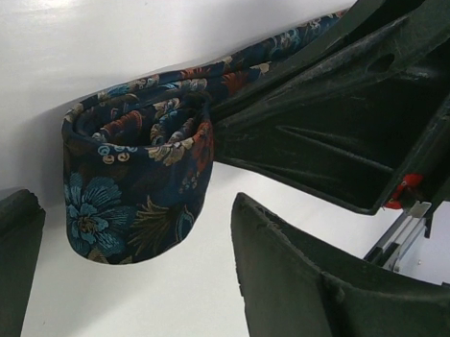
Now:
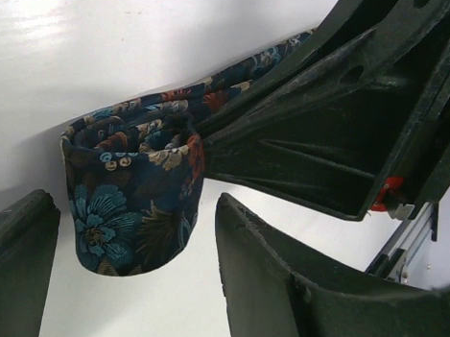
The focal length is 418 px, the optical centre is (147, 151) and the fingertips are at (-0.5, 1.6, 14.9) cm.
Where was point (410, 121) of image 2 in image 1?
[437, 115]
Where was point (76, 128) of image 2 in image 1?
[86, 105]
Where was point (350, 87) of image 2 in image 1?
[379, 76]
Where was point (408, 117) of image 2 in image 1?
[435, 111]
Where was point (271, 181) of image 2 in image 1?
[284, 170]
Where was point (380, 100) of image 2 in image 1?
[407, 91]
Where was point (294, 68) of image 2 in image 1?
[318, 54]
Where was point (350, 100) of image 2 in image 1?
[376, 90]
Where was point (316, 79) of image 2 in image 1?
[341, 66]
